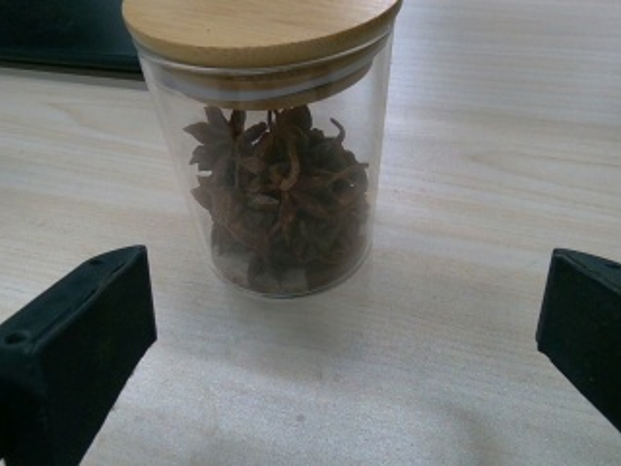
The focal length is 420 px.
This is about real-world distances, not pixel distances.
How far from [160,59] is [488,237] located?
12.7 cm

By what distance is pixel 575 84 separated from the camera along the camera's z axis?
232 millimetres

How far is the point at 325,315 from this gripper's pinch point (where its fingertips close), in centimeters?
3.4

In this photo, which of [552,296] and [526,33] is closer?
[552,296]

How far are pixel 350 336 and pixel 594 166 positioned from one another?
0.450 ft

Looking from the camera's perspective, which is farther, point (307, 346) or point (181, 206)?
point (181, 206)

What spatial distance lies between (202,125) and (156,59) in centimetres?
1.7

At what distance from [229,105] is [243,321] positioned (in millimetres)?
74

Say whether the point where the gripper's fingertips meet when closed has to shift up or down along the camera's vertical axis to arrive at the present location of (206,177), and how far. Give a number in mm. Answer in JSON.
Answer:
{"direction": "up", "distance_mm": 21}

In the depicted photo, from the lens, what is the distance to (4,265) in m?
0.158

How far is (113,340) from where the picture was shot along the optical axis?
7.1cm

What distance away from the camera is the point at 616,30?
0.278 m

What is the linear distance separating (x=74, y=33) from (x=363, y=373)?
0.300 m

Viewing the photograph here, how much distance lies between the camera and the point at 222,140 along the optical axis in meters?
0.100

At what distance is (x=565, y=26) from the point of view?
286 mm

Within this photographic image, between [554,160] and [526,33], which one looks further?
[526,33]

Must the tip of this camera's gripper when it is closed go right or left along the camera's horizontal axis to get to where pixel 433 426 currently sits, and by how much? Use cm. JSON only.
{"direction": "right", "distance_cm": 2.6}

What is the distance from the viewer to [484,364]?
126mm

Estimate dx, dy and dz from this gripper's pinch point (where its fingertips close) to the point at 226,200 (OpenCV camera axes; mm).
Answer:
(-30, -15, 2)

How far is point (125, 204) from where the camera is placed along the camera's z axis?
0.178 meters

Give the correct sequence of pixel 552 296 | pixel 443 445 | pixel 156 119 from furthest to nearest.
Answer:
pixel 156 119 → pixel 443 445 → pixel 552 296

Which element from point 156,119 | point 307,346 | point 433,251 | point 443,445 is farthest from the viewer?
point 156,119

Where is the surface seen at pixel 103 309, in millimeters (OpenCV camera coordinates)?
(-34, 12, 68)

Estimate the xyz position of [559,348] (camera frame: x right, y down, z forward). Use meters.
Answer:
(0.051, 0.023, 0.086)

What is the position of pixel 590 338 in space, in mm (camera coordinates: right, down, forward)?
(52, 20, 78)

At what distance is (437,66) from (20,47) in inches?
10.24

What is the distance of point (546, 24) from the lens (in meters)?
0.289
